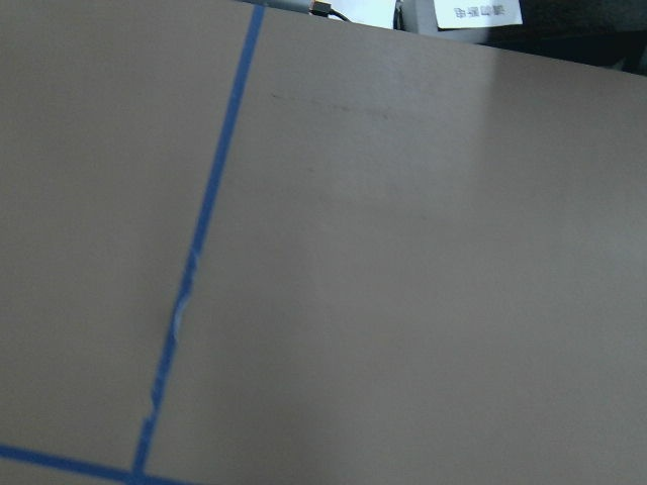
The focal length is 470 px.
Seen from the camera, point x=136, y=352 lies at a depth of 0.362 metres.
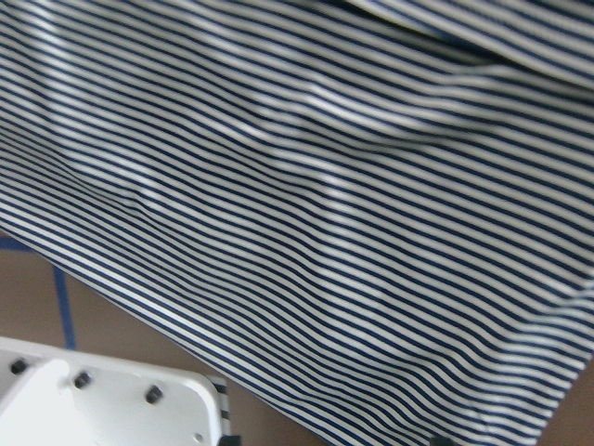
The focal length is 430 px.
Seen from the camera, point x=576, y=266 lies at a depth of 0.217 metres.
